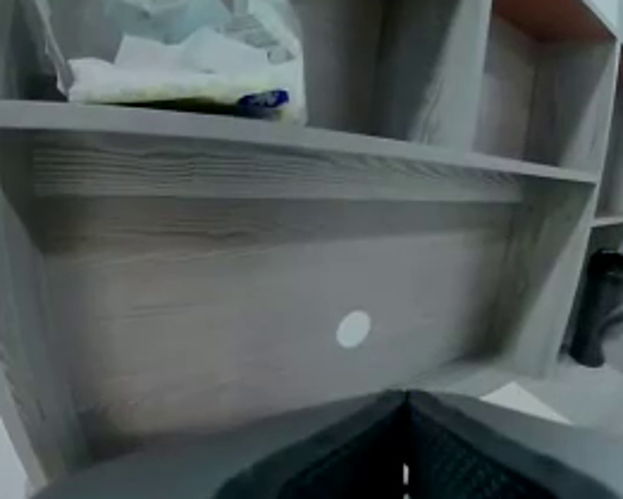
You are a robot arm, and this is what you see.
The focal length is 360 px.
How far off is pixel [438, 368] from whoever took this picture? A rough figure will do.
Roughly 54 centimeters from the viewpoint.
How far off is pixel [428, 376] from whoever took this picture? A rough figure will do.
Roughly 52 centimeters from the viewpoint.
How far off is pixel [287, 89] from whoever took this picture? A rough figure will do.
Roughly 19 centimeters from the viewpoint.
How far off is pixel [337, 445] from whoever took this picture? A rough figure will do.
Roughly 8 centimeters from the viewpoint.
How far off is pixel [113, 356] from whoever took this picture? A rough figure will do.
Roughly 32 centimeters from the viewpoint.
